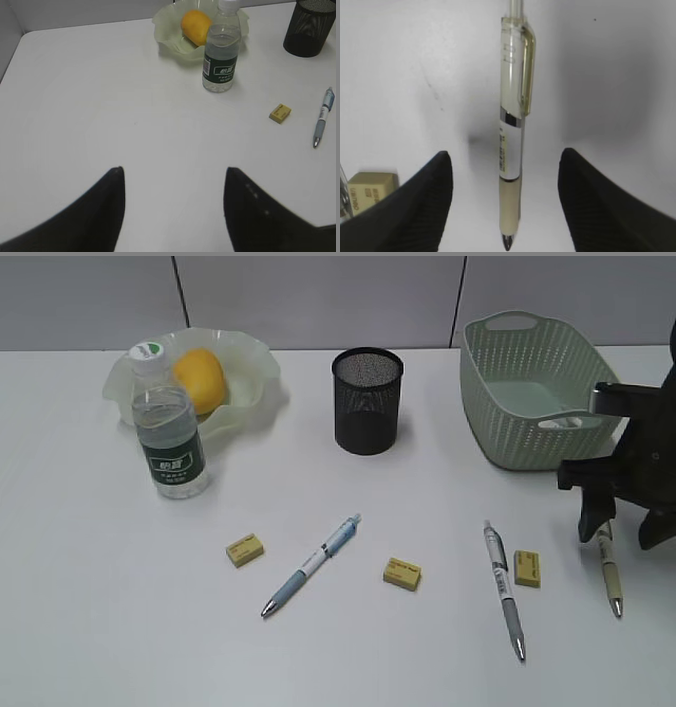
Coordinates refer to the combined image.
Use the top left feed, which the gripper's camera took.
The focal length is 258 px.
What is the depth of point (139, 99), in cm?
49.4
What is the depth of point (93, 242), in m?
0.078
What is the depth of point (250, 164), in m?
0.393
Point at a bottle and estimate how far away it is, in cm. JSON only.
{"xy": [221, 52], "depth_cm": 42.8}
